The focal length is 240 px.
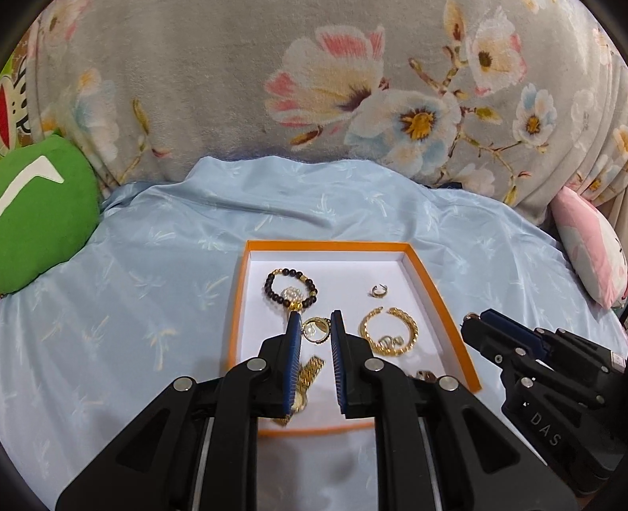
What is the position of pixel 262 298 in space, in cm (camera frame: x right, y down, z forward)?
(-5.4, 4.5, 25.1)

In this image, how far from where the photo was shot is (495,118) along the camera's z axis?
0.324m

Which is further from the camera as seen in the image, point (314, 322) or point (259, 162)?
point (259, 162)

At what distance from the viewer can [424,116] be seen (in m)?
0.337

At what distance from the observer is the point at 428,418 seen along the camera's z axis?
63mm

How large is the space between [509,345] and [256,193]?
1.140ft

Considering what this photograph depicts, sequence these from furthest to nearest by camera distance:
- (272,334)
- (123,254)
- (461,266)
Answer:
(461,266)
(123,254)
(272,334)

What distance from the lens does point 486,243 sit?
343 millimetres

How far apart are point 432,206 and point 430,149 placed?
4.95 inches

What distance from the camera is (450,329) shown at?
0.680 feet

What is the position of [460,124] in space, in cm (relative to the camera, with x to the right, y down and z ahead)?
(27.5, -24.5, 34.7)

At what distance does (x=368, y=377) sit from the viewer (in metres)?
0.074

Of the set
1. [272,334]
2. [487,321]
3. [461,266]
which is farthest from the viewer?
[461,266]

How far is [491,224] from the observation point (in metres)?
0.374

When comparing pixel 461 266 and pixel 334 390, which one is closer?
pixel 334 390

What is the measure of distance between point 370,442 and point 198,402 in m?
0.154

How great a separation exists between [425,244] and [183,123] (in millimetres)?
423

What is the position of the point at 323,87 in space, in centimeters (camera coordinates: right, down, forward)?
(1.4, -25.1, 30.3)

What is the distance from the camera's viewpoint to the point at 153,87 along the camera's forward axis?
9.75 inches

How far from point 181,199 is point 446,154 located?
493mm

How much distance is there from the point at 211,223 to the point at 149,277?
121 millimetres

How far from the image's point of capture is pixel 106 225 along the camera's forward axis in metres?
0.295

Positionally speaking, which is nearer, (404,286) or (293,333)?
(293,333)
